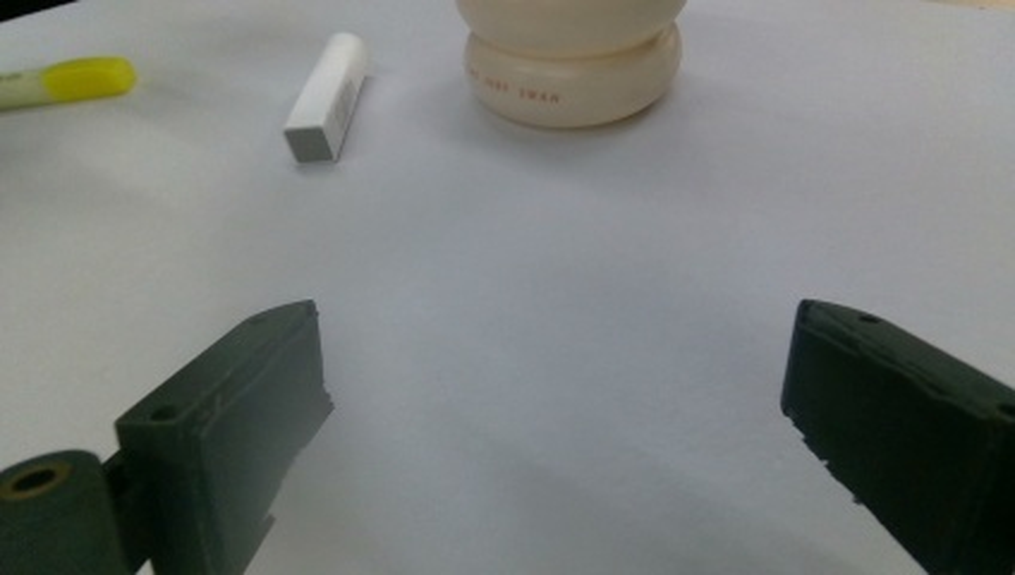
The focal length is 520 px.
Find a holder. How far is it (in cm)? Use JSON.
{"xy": [573, 61], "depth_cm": 21.0}
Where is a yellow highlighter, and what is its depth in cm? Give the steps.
Pixel: (65, 80)
Edge pixels: (64, 62), (69, 102)
Span in pixels = √((69 − 64)² + (102 − 62)²) = 40 px
True span ≈ 2.2 cm
Distance = focal length × true span ÷ span in pixels = 520 × 2.2 ÷ 40 = 28.6 cm
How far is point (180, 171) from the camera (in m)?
0.240
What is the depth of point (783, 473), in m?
0.126
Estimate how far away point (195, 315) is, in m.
0.178
